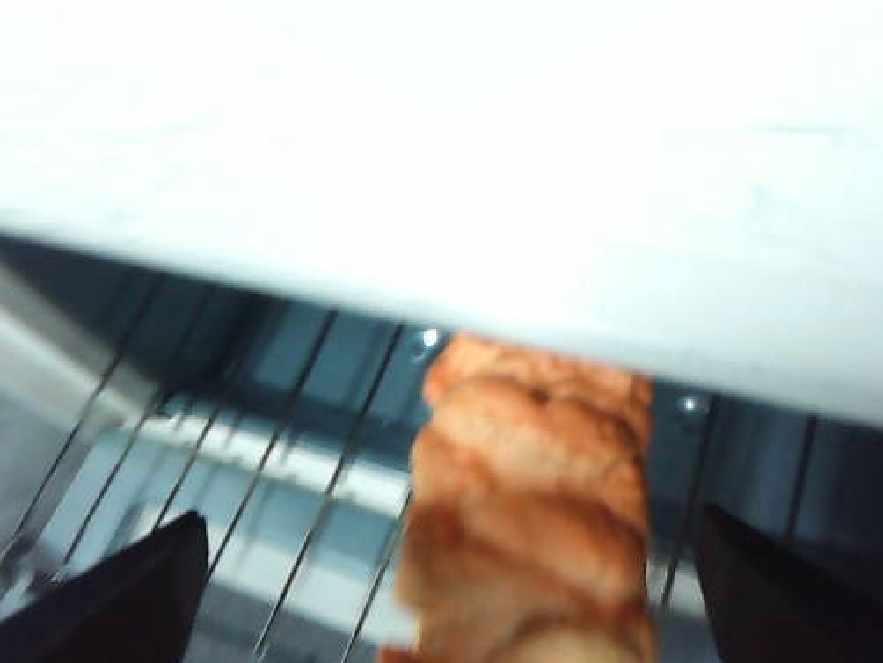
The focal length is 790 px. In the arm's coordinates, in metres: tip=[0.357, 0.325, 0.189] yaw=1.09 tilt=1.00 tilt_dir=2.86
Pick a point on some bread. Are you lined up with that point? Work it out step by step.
Bread: at (526, 574)
Where the gripper would land, going straight down: (503, 593)
Error right in the picture ~ 0.004 m
Error up in the picture ~ 0.003 m
Picture right, in the arm's axes = (cos(yaw), sin(yaw)) = (cos(1.09), sin(1.09)) = (0.462, 0.887)
Picture up, in the arm's axes = (-sin(yaw), cos(yaw)) = (-0.887, 0.462)
Move = error right * picture right + error up * picture up = 0.004 * (0.462, 0.887) + 0.003 * (-0.887, 0.462) = (-0.001, 0.005) m
New position = tip + move = (0.357, 0.325) + (-0.001, 0.005) = (0.356, 0.330) m
Distance to move = sqrt((-0.001)**2 + 0.005**2) = 0.005 m
Lined up (within 0.02 m)? 0.005 < 0.02, so yes
